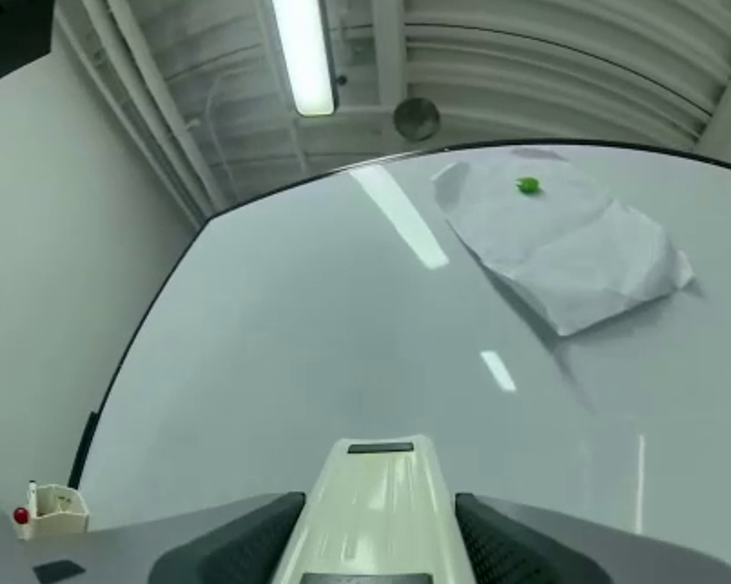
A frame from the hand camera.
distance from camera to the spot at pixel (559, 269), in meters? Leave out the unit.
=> 0.23
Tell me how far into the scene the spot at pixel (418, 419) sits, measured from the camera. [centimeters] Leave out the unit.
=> 19
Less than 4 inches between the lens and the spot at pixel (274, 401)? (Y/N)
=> N
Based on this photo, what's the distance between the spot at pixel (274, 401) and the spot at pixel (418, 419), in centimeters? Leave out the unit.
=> 15
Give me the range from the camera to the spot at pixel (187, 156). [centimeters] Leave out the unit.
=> 165
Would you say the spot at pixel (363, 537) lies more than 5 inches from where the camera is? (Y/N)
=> N
